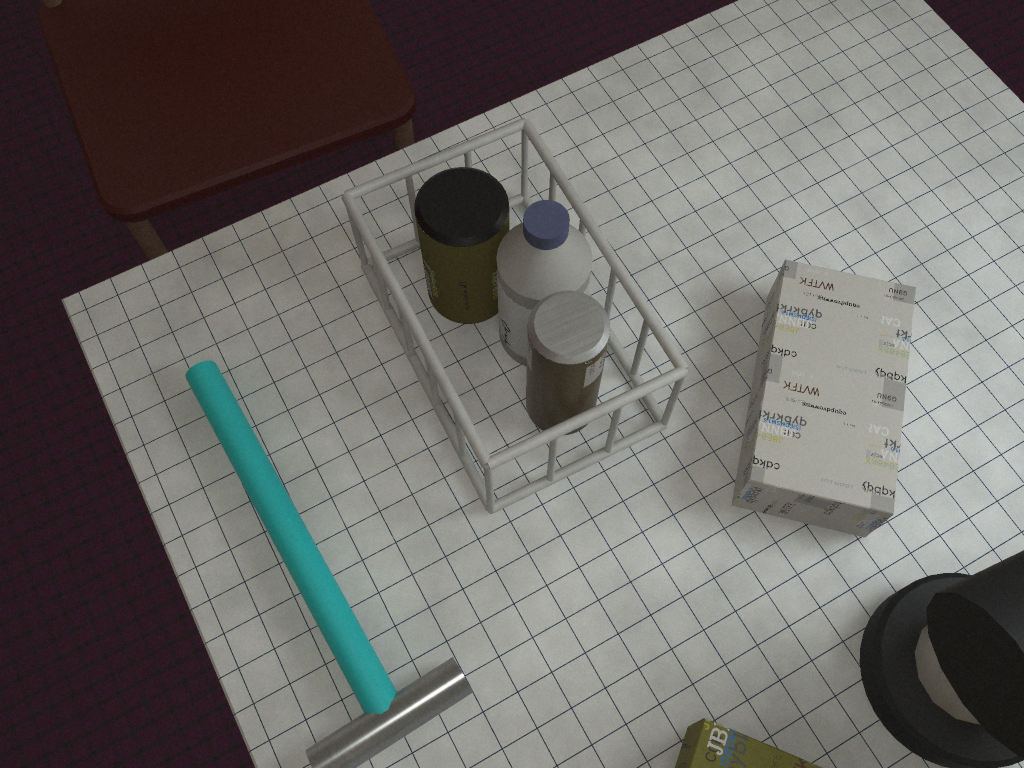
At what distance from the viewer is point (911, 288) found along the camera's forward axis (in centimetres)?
71.3

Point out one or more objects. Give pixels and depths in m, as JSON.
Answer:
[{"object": "bottle", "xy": [537, 269], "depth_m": 0.641}]

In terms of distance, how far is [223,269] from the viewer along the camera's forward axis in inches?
31.13

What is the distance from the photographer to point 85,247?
5.760 feet

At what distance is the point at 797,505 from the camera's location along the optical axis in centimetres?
67.3

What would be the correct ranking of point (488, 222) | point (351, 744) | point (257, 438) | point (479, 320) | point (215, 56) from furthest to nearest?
point (215, 56) → point (479, 320) → point (257, 438) → point (488, 222) → point (351, 744)

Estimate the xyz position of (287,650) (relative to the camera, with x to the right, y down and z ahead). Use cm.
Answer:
(-15.5, 18.3, 66.6)

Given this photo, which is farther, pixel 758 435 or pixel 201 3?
pixel 201 3

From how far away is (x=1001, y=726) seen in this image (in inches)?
20.36

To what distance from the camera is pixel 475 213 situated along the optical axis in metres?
0.67

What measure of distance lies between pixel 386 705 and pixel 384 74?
3.113 feet

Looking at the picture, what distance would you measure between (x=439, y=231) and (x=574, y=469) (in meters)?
0.20

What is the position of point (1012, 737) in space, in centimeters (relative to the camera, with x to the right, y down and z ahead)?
(26.4, 18.6, 51.1)

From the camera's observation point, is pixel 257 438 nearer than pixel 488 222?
No

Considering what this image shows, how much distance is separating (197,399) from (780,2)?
2.090 feet

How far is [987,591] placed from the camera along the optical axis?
0.50 m

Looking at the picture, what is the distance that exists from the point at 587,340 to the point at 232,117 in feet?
2.86

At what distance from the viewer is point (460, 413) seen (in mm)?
625
